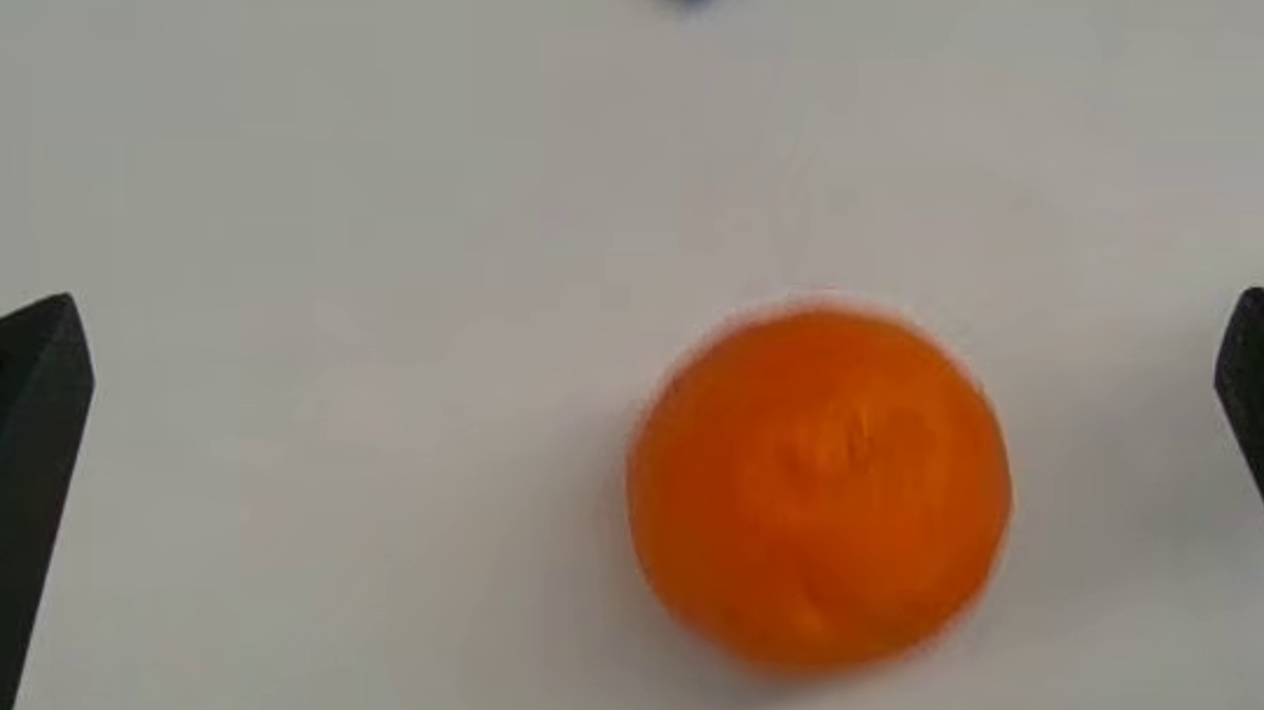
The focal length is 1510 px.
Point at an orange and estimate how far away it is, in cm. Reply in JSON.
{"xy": [814, 479], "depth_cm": 27.6}
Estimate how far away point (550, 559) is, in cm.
34.2
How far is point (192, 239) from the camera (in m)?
0.348
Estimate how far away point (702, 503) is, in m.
0.286
